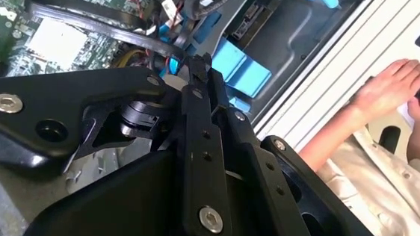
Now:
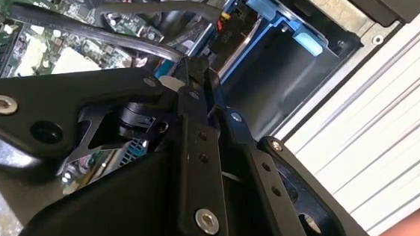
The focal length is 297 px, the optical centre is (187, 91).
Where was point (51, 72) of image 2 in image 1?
[25, 45]
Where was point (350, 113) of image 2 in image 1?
hidden
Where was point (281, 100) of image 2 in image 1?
[288, 45]
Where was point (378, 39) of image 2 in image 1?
out of view
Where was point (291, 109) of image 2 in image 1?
[305, 50]
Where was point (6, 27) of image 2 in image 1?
out of view
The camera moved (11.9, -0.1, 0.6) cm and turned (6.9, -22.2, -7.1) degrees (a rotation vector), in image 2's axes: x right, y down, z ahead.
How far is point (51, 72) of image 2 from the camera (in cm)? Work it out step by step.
Match in image 1: (25, 45)
Lens distortion: small
Without the rotation = (25, 45) rotated by (-6.9, 22.2, 7.1) degrees = (158, 74)
Disparity in x = 158 - 51 = 107 px
Pixels from centre = 158 - 187 = -29 px
Depth = (focal length * move right - pixels from centre * move ahead) / disparity = (297 * 11.9 - (-29) * 0.6) / 107 = (3534.3 - (-17.4)) / 107 = 3551.7 / 107 = 33.2 cm
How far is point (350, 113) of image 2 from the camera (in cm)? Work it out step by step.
Match in image 1: hidden, so can't triangulate
Estimated depth ~ 33.5 cm
